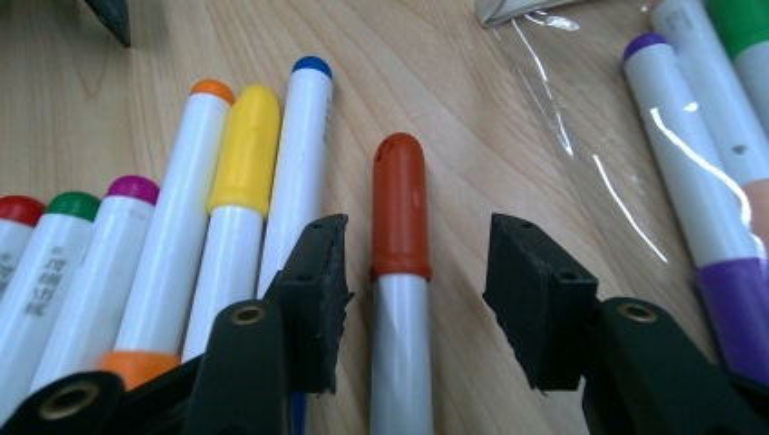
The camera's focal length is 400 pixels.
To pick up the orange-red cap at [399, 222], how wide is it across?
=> My estimate is 1.4 cm.
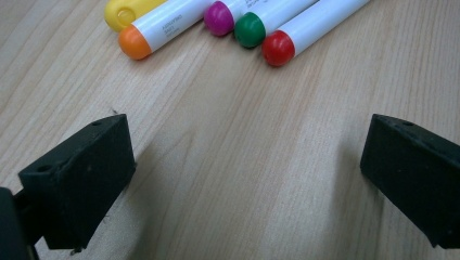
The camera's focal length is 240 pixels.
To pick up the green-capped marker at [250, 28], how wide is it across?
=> My estimate is 1.4 cm.
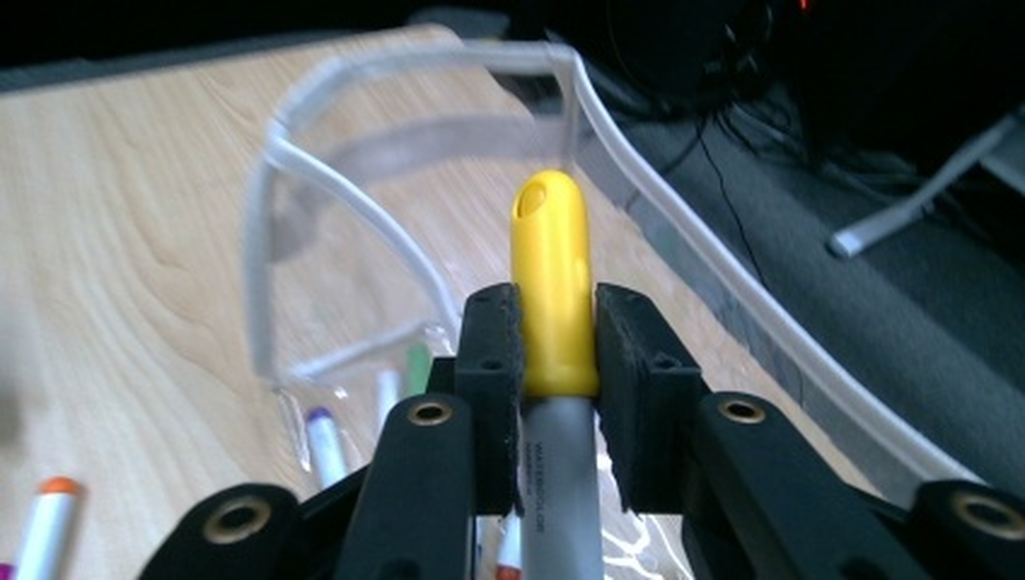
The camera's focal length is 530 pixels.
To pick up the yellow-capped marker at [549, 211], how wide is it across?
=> My estimate is 1.6 cm.
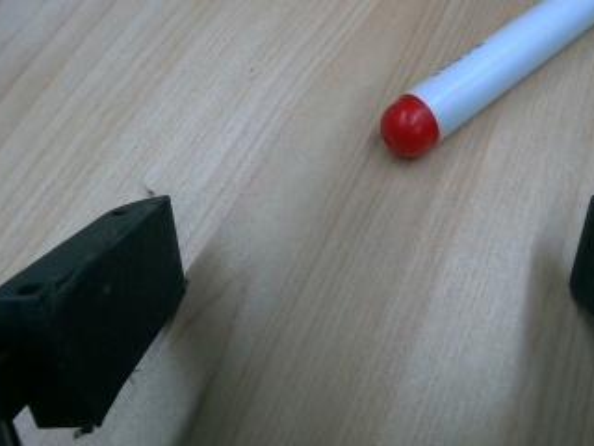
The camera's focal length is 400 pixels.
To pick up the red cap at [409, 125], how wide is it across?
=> My estimate is 1.3 cm.
